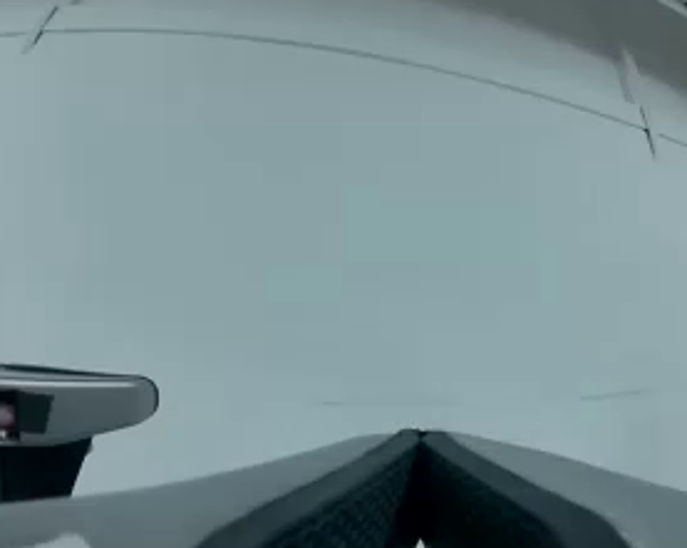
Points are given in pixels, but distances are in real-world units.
the point at (484, 244) ↔ the point at (566, 216) distance ... 32.0 centimetres
the point at (105, 90) ↔ the point at (291, 11) distance ... 66.6 centimetres
the point at (531, 132) ↔ the point at (162, 142) distance ... 114.0 centimetres
the point at (105, 90) camera range ... 103.0 centimetres
distance from camera to the point at (551, 417) ... 87.0 centimetres
farther of the point at (484, 244) and the point at (291, 11) ... the point at (291, 11)
the point at (531, 132) z distance from camera ... 109.7 centimetres
